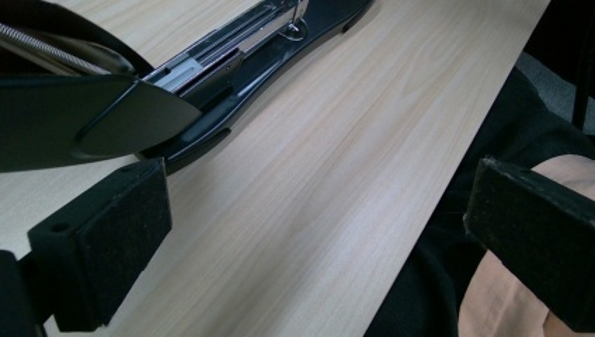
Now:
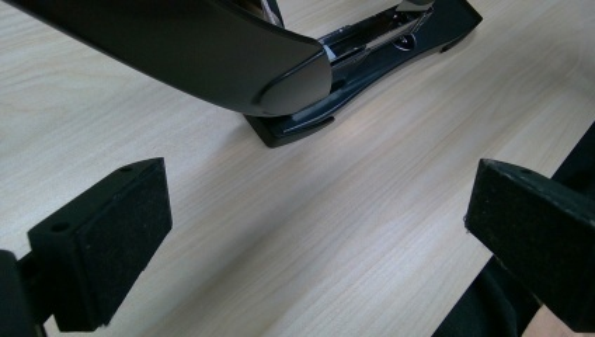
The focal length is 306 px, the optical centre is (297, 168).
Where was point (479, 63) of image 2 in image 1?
[385, 36]
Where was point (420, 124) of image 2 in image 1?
[328, 114]
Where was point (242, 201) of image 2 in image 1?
hidden
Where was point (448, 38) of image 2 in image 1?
[346, 16]
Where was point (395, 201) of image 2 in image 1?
[308, 204]
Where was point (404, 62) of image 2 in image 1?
[299, 52]
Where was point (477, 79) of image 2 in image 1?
[386, 53]
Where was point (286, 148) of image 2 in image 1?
[181, 173]
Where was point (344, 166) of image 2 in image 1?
[248, 178]
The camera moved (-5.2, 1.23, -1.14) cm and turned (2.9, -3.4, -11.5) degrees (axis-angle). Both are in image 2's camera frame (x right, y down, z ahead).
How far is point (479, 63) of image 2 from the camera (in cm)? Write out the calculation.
Match in image 1: (385, 36)
Lens distortion: small
Without the rotation = (385, 36) rotated by (-2.9, 3.4, 11.5) degrees = (426, 73)
Disparity in x = 426 - 479 = -53 px
Pixels from centre = 426 - 297 = 129 px
Depth = (focal length * move right - pixels from centre * move ahead) / disparity = (306 * (-5.2) - 129 * (-1.14)) / (-53) = (-1591.2 - (-147.06)) / (-53) = -1444.14 / (-53) = 27.2 cm
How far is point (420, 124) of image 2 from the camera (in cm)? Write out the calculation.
Match in image 1: (328, 114)
Lens distortion: small
Without the rotation = (328, 114) rotated by (-2.9, 3.4, 11.5) degrees = (355, 138)
Disparity in x = 355 - 420 = -65 px
Pixels from centre = 355 - 297 = 58 px
Depth = (focal length * move right - pixels from centre * move ahead) / disparity = (306 * (-5.2) - 58 * (-1.14)) / (-65) = (-1591.2 - (-66.12)) / (-65) = -1525.08 / (-65) = 23.5 cm
